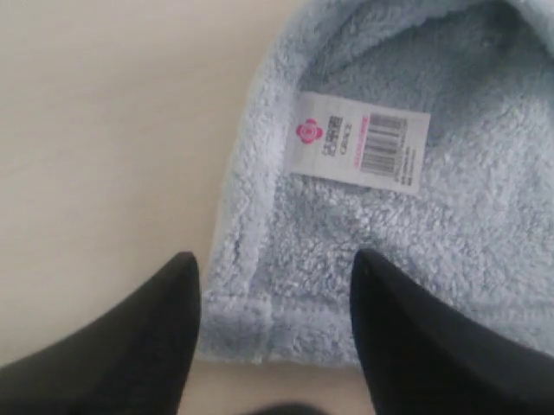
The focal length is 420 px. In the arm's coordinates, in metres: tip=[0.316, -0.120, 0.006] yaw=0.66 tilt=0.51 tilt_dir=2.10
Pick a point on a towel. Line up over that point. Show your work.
Towel: at (466, 62)
Spot straight below the gripper: (276, 294)
Offset right in the picture: about 0.071 m
Offset up in the picture: about 0.084 m
Picture right, in the arm's axes = (cos(yaw), sin(yaw)) = (cos(0.66), sin(0.66)) = (0.790, 0.613)
Picture up, in the arm's axes = (-sin(yaw), cos(yaw)) = (-0.613, 0.790)
Move = offset right * picture right + offset up * picture up = 0.071 * (0.790, 0.613) + 0.084 * (-0.613, 0.790) = (0.005, 0.110) m
New position = tip + move = (0.316, -0.120) + (0.005, 0.110) = (0.321, -0.010) m
Distance to move = sqrt(0.005^2 + 0.110^2) = 0.110 m
Already lined up (within 0.02 m)? 0.110 >= 0.02, so no
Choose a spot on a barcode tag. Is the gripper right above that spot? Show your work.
Barcode tag: at (343, 140)
Spot straight below the gripper: (276, 294)
Offset right in the picture: about 0.023 m
Offset up in the picture: about 0.053 m
Picture right, in the arm's axes = (cos(yaw), sin(yaw)) = (cos(0.66), sin(0.66)) = (0.790, 0.613)
Picture up, in the arm's axes = (-sin(yaw), cos(yaw)) = (-0.613, 0.790)
Move = offset right * picture right + offset up * picture up = 0.023 * (0.790, 0.613) + 0.053 * (-0.613, 0.790) = (-0.014, 0.056) m
New position = tip + move = (0.316, -0.120) + (-0.014, 0.056) = (0.302, -0.064) m
Distance to move = sqrt((-0.014)^2 + 0.056^2) = 0.058 m
Lined up (within 0.02 m)? 0.058 >= 0.02, so no
